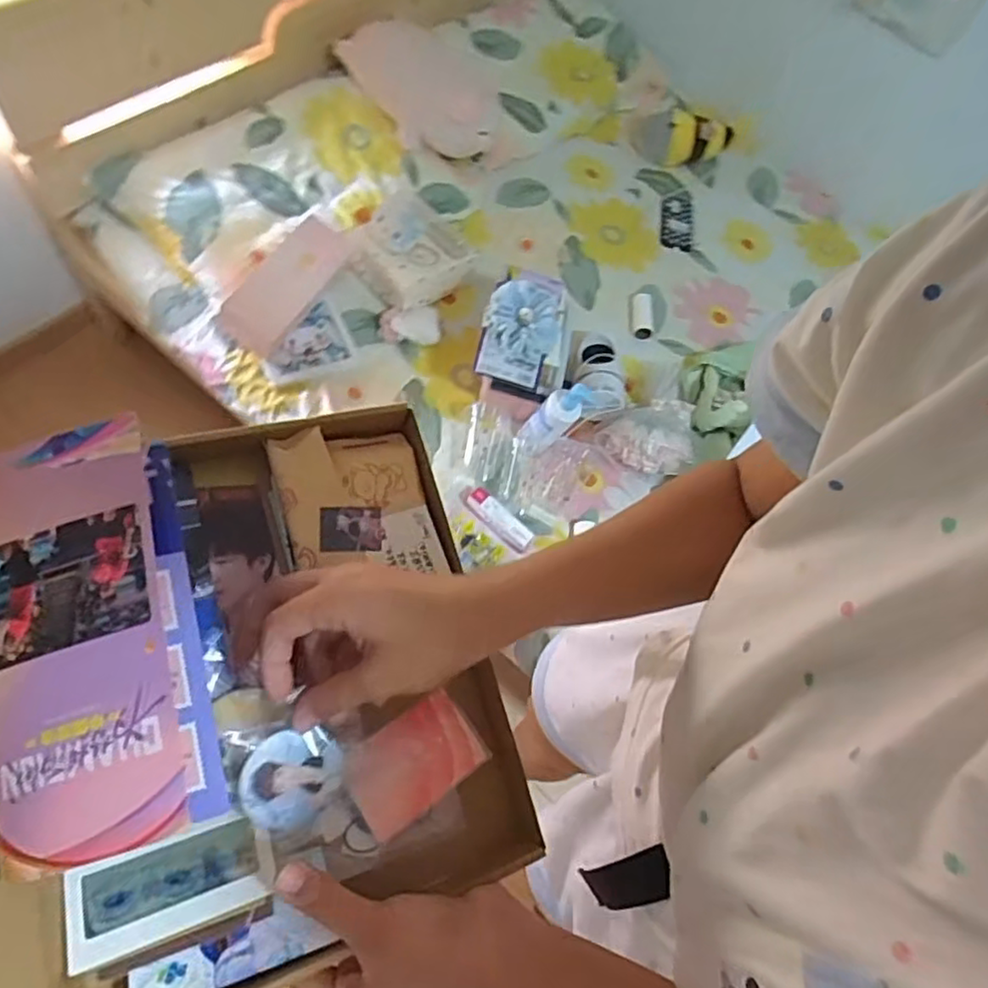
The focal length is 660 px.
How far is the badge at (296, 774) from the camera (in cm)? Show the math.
Edge pixels: (236, 781), (341, 781)
True span ≈ 5.9 cm
Apparent span = 341 - 236 = 105 px
Distance = focal length * true span / apparent span = 660 * 5.9 / 105 = 37.1 cm
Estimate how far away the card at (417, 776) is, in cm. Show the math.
Edge pixels: (355, 805), (469, 723)
True span ≈ 8.9 cm
Apparent span = sqrt((469 - 355)^2 + (805 - 723)^2) = 140 px
Distance = focal length * true span / apparent span = 660 * 8.9 / 140 = 42.0 cm
